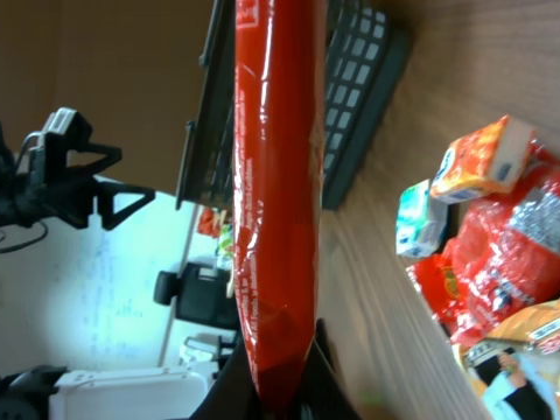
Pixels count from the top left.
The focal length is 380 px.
Q1. Does the camera see the surface at column 464, row 145 from a shorter distance than the surface at column 396, row 21? Reply YES or NO.
A1. YES

Q2. Give the depth of the surface at column 50, row 319 relative to the camera.
A2. 295.9 cm

Q3. the depth at the surface at column 410, row 34?
A3. 54.8 cm

Q4. From where this photo was taken, how far away is the surface at column 554, row 308?
A4. 21.6 cm

Q5. How far back from the lens is the surface at column 408, row 371?
A5. 38.8 cm

Q6. Depth estimate for the surface at column 214, row 356, please.
A6. 287.6 cm

